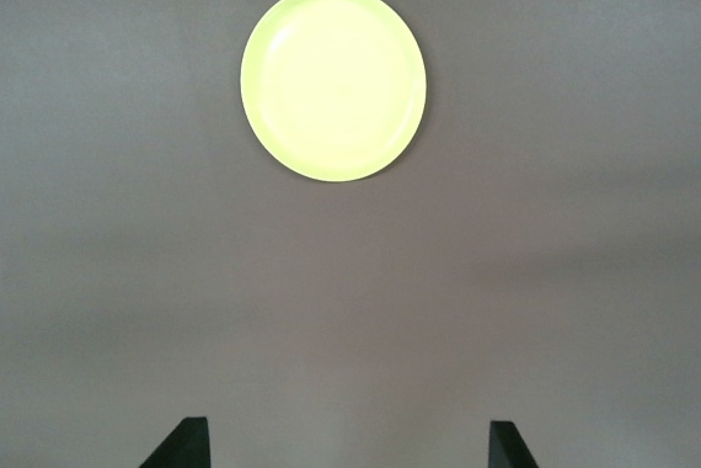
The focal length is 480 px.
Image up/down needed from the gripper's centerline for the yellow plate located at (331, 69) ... up
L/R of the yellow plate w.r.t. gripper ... left
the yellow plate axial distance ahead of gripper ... 0.340 metres
